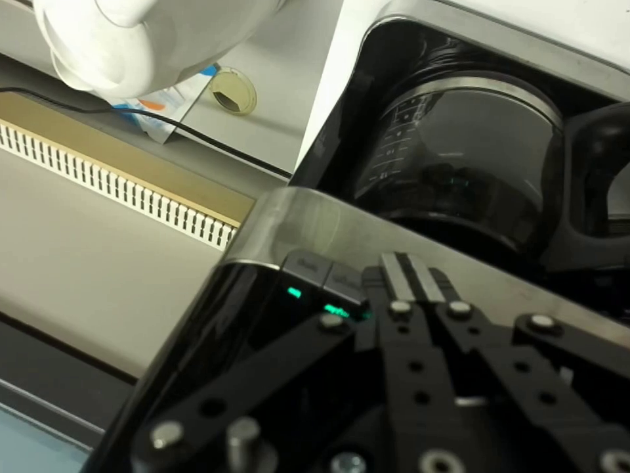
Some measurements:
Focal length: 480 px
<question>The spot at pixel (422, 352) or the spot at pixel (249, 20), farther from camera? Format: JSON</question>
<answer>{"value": "spot at pixel (249, 20)"}</answer>
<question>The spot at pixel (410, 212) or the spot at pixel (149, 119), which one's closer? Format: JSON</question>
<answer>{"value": "spot at pixel (410, 212)"}</answer>
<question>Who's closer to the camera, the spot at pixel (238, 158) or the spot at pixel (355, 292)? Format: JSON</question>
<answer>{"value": "spot at pixel (355, 292)"}</answer>
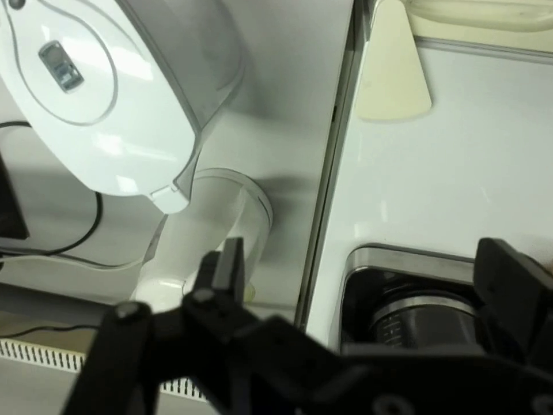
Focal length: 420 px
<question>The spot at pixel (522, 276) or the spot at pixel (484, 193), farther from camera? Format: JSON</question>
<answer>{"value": "spot at pixel (484, 193)"}</answer>
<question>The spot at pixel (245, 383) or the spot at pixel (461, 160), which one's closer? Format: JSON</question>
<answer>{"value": "spot at pixel (245, 383)"}</answer>
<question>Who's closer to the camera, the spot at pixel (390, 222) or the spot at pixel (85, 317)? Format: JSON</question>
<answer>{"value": "spot at pixel (390, 222)"}</answer>
